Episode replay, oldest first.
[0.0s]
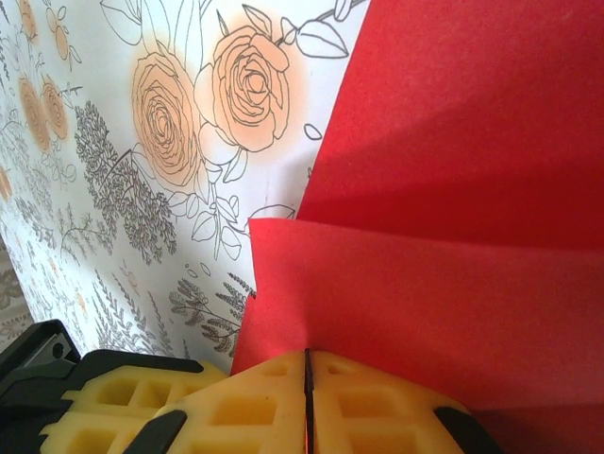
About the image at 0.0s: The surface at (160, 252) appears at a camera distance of 140 mm.
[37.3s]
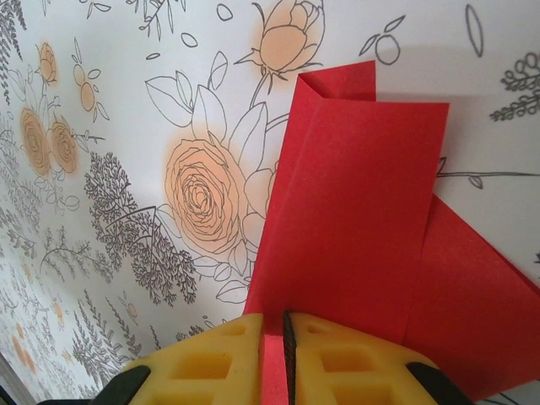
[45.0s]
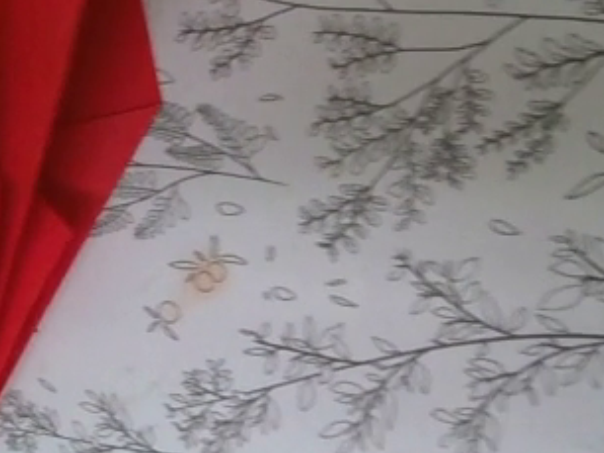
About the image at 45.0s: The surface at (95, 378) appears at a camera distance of 197 mm.
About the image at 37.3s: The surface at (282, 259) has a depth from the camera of 84 mm.
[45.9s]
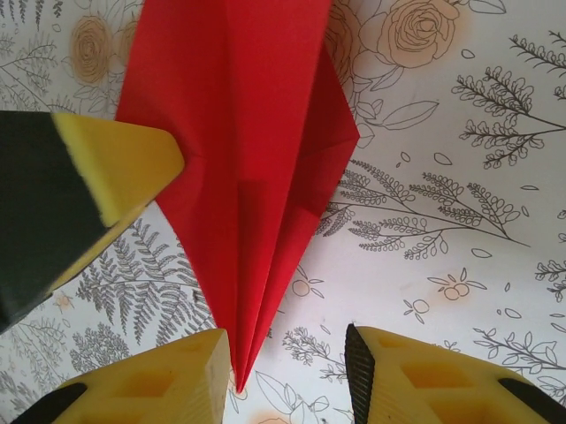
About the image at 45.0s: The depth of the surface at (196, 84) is 183 mm.
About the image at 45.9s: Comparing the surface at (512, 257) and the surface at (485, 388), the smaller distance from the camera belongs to the surface at (485, 388).
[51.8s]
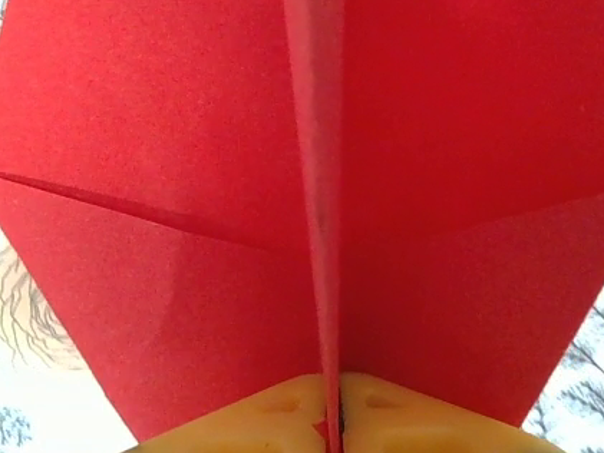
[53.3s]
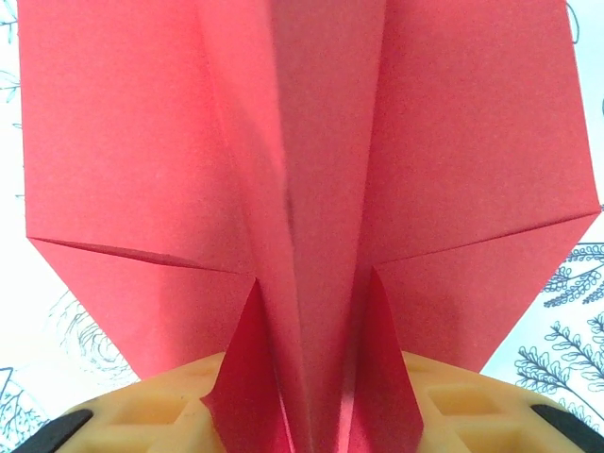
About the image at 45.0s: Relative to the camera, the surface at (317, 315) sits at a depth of 177 mm.
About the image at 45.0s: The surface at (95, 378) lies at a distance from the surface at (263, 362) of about 48 mm.
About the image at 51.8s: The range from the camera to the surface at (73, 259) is 91 mm.
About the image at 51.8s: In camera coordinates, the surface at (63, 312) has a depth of 94 mm.
